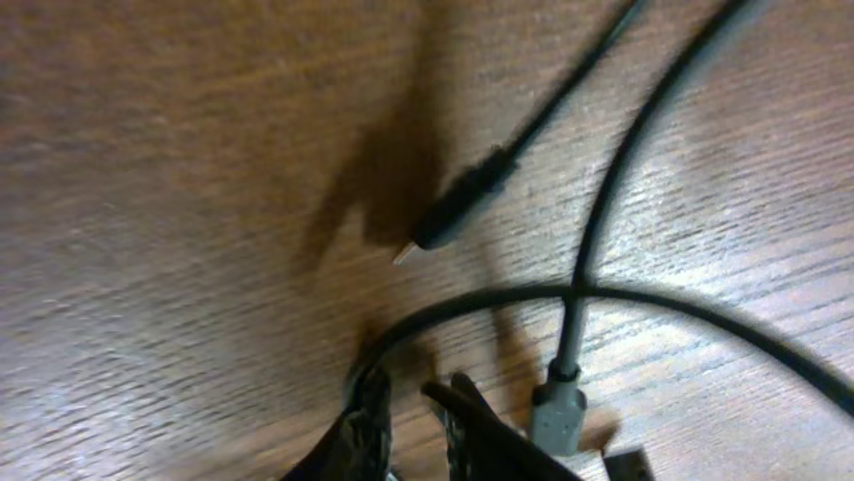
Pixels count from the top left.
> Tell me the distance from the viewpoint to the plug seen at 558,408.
108 mm
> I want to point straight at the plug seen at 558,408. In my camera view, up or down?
down
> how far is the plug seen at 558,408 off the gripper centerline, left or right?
34 mm right
